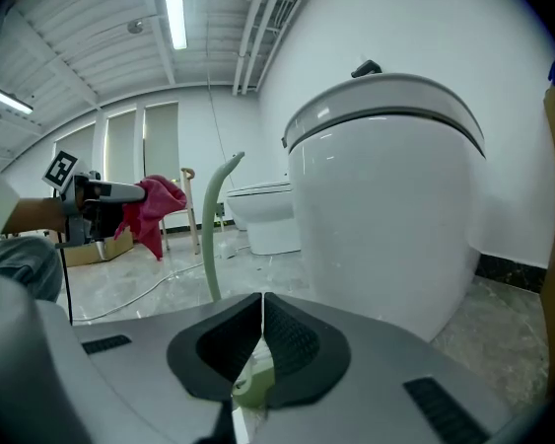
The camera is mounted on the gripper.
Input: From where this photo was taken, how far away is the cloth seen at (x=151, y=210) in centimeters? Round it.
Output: 20
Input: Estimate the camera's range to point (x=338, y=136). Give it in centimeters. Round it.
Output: 15
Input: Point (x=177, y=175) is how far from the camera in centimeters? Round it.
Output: 222
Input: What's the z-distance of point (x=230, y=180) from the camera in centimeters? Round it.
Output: 241
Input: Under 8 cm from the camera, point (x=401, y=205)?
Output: no
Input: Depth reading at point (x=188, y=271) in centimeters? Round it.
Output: 75
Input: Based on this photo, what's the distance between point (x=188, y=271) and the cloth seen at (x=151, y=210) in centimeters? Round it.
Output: 70
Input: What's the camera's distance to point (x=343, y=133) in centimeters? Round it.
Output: 15
